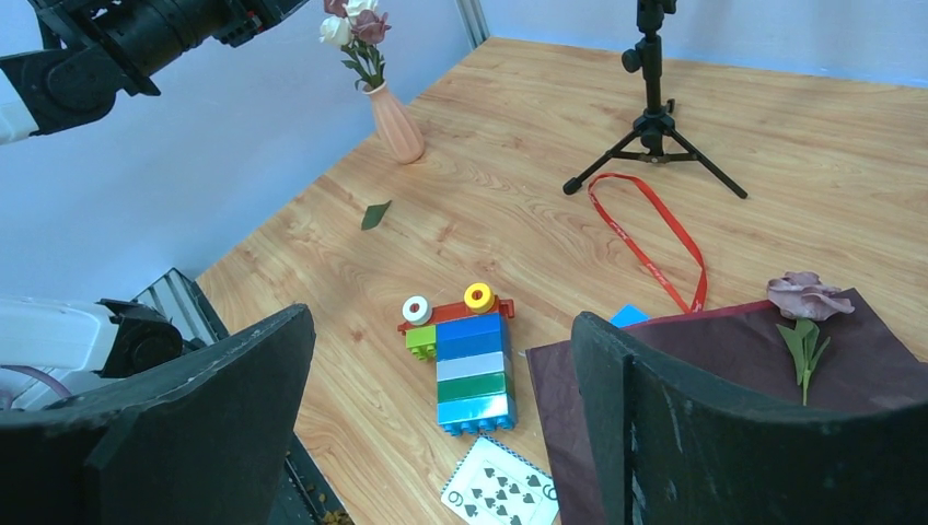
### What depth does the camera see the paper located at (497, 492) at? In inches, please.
Maybe 15.0 in.

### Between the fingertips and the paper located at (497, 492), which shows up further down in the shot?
In the shot, the paper located at (497, 492) appears further down.

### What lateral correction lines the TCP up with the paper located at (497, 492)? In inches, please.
Maybe 1.5 in to the right.

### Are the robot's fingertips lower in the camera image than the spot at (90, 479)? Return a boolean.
False.

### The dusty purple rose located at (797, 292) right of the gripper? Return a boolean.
true

